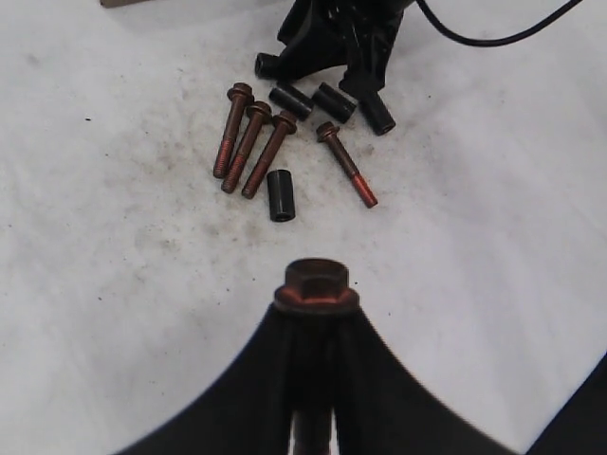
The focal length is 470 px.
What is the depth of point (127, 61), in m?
0.337
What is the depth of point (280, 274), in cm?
31.6
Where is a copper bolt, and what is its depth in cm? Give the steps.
Position in the image: (327, 132)
Edge pixels: (323, 124), (367, 206)
Span in the image = √((367 − 323)² + (206 − 124)²) = 93 px
Actual span ≈ 7.1 cm
Depth = focal length × actual span / span in the image = 470 × 7.1 / 93 = 35.9 cm
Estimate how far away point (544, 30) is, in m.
0.531
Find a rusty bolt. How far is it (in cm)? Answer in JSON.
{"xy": [315, 288], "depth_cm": 10.5}
